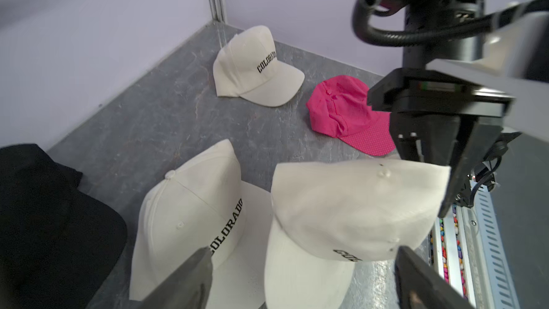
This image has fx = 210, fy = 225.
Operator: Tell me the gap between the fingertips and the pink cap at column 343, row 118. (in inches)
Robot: about 16.4 inches
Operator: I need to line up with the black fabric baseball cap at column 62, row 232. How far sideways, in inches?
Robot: 12.6 inches to the left
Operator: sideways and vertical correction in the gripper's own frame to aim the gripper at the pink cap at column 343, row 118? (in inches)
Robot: 4.1 inches to the right and 3.5 inches down
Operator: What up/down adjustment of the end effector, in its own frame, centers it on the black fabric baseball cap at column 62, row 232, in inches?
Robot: 5.7 inches down
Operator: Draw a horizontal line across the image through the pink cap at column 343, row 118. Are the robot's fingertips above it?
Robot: no
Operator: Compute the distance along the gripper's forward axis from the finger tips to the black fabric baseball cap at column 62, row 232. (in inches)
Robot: about 5.4 inches
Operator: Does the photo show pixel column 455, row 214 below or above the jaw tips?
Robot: above
